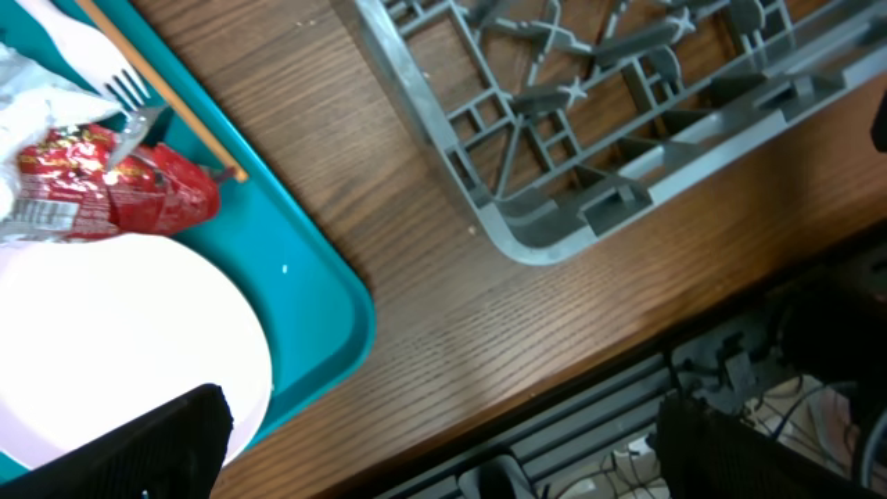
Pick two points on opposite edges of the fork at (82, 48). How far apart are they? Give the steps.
Actual size ≈ 2.4 cm
Endpoints: (68, 64), (99, 32)
Size in pixels = √((99 - 68)² + (64 - 32)²) = 45 px
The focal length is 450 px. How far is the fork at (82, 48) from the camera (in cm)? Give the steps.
Depth = focal length · actual size / size in pixels = 450 · 2.4 / 45 = 24.0 cm
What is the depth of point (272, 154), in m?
0.274
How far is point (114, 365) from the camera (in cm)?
29.5
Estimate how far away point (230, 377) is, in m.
0.304
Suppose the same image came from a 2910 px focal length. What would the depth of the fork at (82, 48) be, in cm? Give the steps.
Depth = focal length · actual size / size in pixels = 2910 · 2.4 / 45 = 155.2 cm
